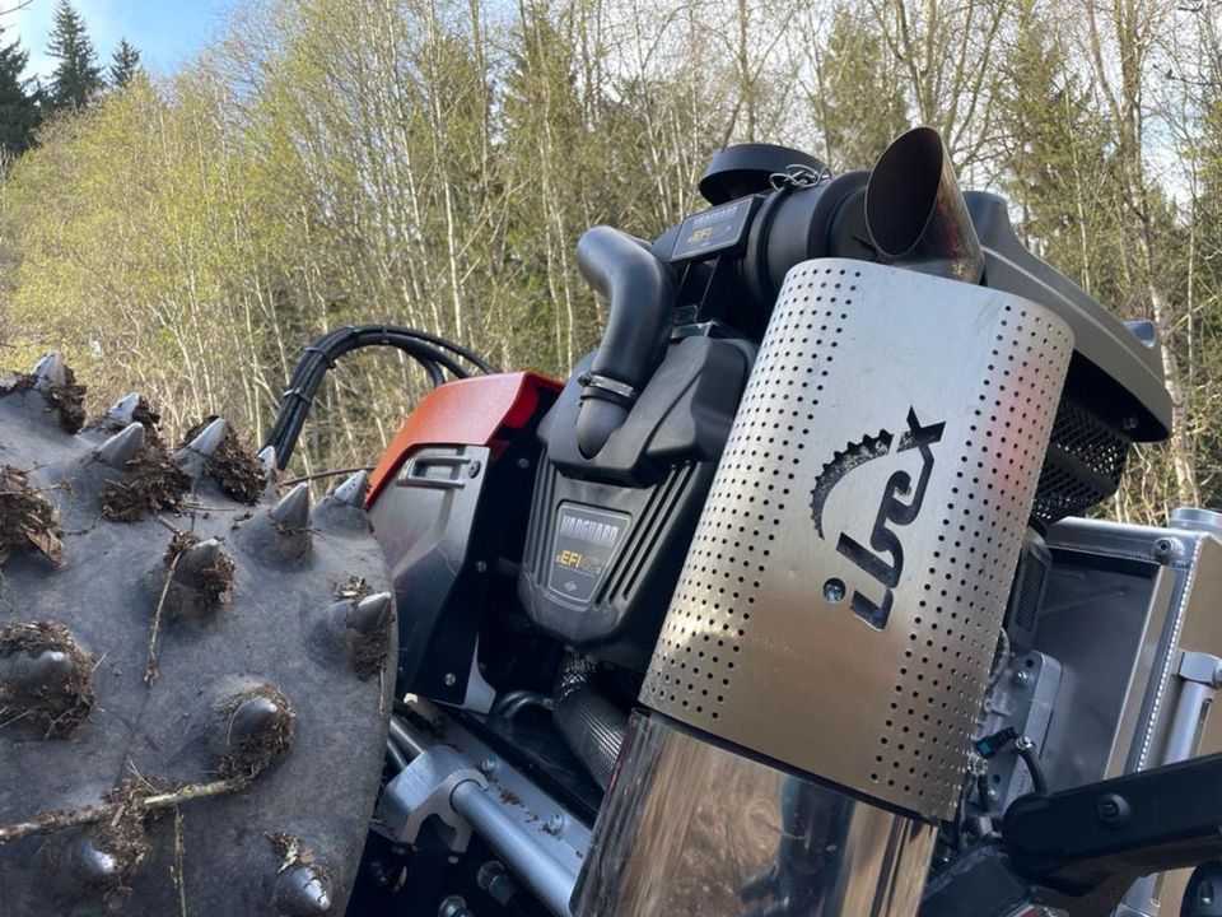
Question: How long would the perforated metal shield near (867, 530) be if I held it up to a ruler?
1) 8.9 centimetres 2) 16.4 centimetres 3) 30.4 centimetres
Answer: 3

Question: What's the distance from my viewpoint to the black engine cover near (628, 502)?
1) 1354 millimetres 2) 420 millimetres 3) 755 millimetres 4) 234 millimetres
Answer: 1

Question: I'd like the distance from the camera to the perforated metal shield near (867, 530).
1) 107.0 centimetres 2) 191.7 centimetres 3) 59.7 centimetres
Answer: 1

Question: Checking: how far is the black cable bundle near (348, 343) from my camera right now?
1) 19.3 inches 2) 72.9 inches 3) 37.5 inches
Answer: 2

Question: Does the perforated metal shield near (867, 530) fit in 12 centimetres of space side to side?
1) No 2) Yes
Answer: 1

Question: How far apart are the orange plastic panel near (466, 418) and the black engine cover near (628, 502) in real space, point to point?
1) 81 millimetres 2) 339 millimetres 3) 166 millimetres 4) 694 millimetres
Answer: 2

